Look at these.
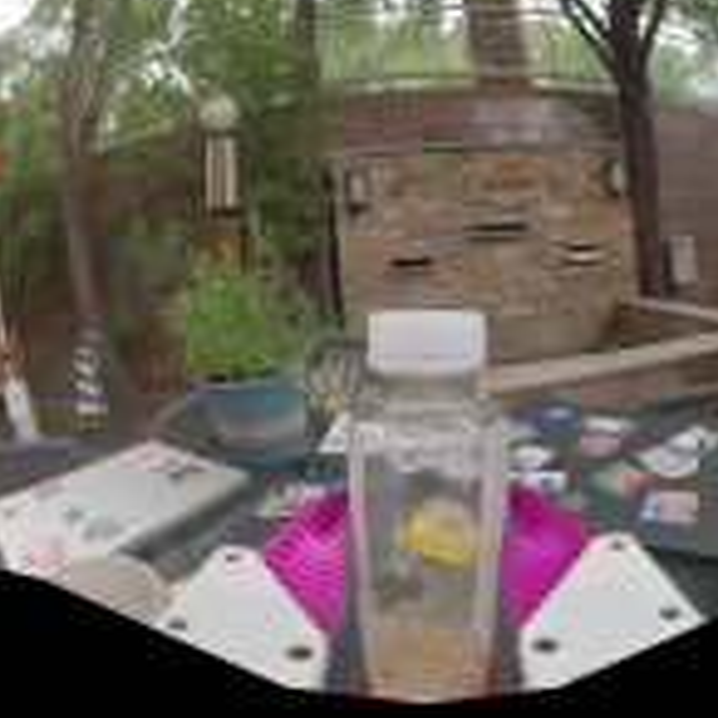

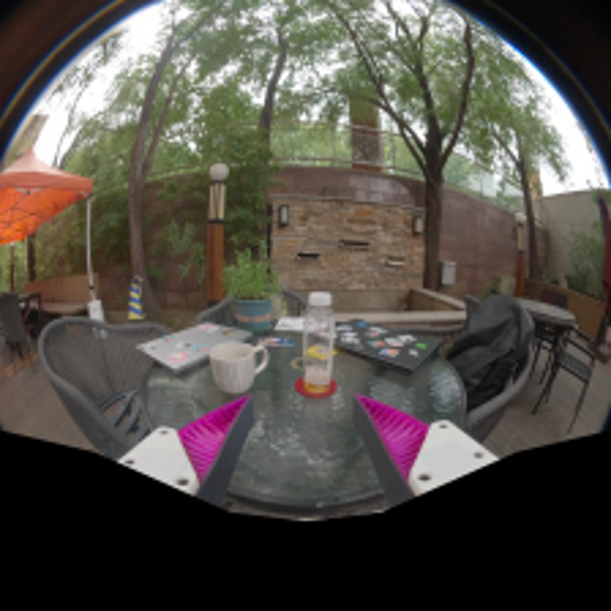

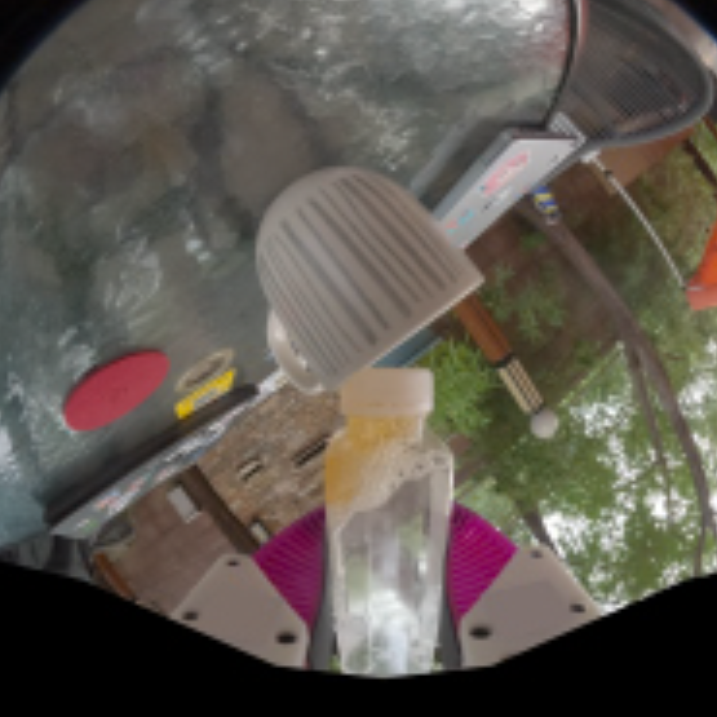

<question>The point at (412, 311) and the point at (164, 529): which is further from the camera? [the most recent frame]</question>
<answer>the point at (164, 529)</answer>
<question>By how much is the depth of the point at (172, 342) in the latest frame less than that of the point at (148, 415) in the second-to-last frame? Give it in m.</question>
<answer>0.11 m</answer>
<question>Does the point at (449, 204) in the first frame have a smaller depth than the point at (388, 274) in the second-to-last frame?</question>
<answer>yep</answer>
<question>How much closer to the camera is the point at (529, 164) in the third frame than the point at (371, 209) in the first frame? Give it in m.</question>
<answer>2.74 m</answer>
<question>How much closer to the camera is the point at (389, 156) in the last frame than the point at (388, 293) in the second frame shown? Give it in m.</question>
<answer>3.45 m</answer>
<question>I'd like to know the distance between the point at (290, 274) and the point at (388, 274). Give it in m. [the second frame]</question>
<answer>approximately 1.52 m</answer>
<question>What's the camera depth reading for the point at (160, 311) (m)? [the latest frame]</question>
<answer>approximately 0.17 m</answer>
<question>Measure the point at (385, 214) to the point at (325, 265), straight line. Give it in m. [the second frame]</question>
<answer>approximately 1.26 m</answer>
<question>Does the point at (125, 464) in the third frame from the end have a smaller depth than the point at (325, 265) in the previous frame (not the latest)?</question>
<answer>yep</answer>
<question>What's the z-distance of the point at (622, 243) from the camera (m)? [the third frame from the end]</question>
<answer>approximately 2.94 m</answer>
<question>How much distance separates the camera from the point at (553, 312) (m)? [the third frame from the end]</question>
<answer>approximately 3.09 m</answer>
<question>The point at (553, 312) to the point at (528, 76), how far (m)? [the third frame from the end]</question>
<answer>approximately 2.02 m</answer>
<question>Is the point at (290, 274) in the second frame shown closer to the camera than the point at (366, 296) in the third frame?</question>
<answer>nope</answer>
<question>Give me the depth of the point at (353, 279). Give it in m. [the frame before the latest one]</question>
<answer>approximately 3.53 m</answer>
